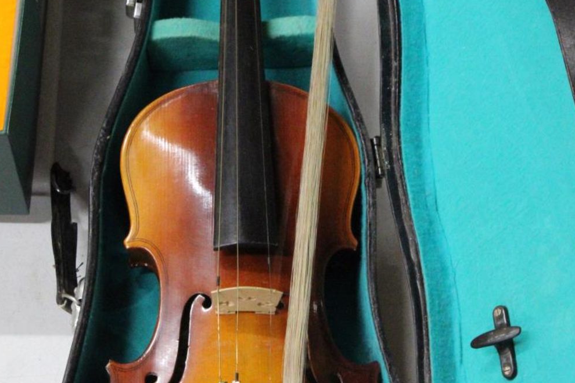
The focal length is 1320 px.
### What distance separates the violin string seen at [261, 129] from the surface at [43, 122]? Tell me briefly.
I'd say 8.0 in.

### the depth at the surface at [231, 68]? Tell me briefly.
It's about 38.1 in away.

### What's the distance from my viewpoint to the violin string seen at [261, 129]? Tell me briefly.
Roughly 37.2 in.

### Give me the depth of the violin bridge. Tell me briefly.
Maybe 34.9 in.

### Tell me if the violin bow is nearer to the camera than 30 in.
No

